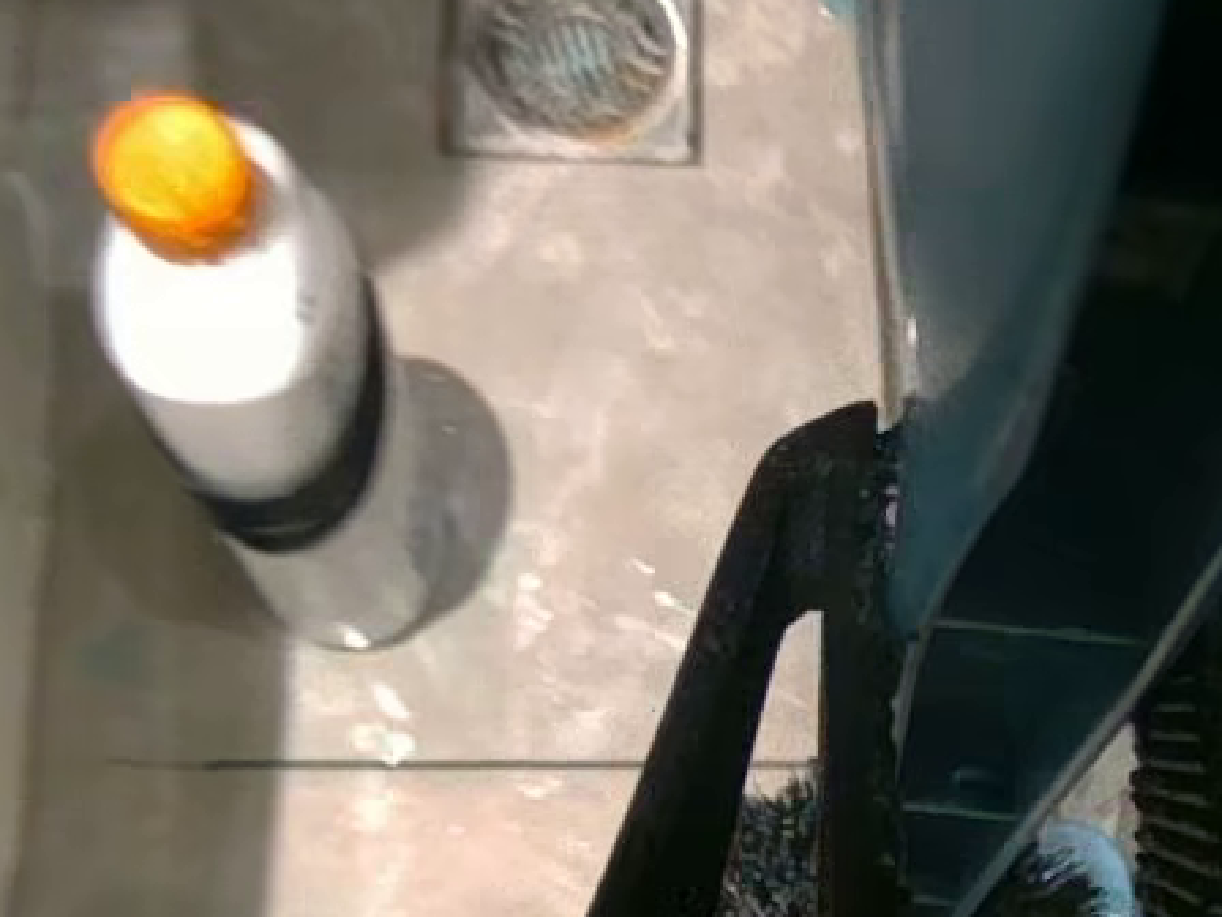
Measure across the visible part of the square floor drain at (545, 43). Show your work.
Actual span ≈ 9.4 cm
Endpoints: (445, 40), (696, 49)
Span in the image = √((696 − 445)² + (49 − 40)²) = 251 px
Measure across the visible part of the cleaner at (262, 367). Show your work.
Actual span ≈ 6.2 cm
Endpoints: (157, 435), (373, 298)
Span in the image = √((373 − 157)² + (435 − 298)²) = 256 px
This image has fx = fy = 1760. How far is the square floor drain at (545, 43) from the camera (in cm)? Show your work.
Distance from the camera = focal length × actual span / span in the image = 1760 × 9.4 / 251 = 65.9 cm
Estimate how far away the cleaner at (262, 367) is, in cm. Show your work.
Distance from the camera = focal length × actual span / span in the image = 1760 × 6.2 / 256 = 42.6 cm
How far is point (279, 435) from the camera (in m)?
0.421
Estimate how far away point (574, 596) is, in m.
0.614
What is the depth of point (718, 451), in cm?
63.7
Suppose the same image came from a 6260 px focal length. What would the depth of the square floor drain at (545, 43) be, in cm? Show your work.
Distance from the camera = focal length × actual span / span in the image = 6260 × 9.4 / 251 = 234.4 cm
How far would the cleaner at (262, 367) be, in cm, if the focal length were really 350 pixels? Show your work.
Distance from the camera = focal length × actual span / span in the image = 350 × 6.2 / 256 = 8.5 cm
